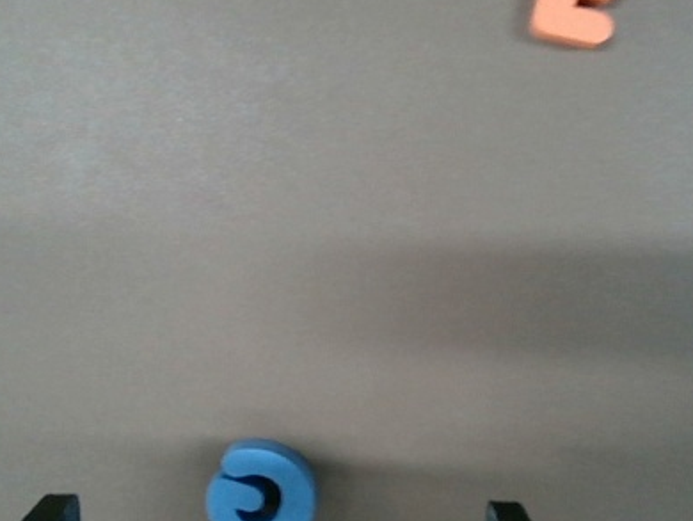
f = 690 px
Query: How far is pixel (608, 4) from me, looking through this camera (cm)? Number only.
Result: 18.9
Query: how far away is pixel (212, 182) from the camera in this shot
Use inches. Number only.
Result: 7.9
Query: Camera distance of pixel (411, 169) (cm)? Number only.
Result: 19.6
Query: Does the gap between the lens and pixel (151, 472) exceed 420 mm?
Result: no
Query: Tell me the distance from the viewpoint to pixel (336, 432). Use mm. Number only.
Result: 205
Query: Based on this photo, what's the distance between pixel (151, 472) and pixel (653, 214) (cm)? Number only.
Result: 16.6
